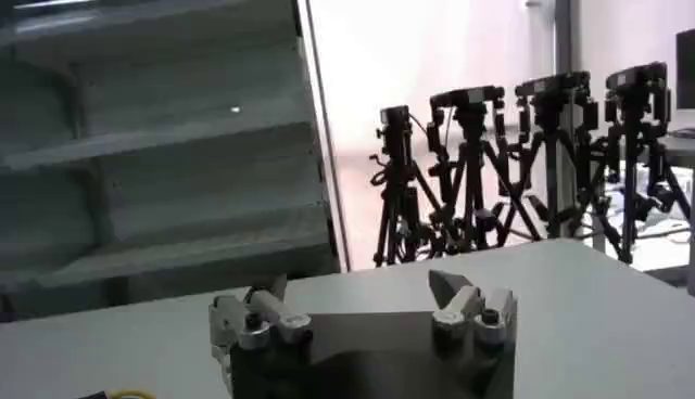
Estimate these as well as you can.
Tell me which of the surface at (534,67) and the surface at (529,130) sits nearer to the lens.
The surface at (529,130)
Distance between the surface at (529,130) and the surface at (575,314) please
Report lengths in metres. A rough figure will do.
1.2 m
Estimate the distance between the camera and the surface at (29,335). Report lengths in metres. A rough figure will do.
0.5 m
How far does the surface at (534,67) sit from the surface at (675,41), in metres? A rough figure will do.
0.6 m
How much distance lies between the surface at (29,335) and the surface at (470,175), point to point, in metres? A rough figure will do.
1.2 m
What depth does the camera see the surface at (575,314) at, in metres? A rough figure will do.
0.4 m
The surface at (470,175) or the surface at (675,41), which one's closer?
The surface at (470,175)
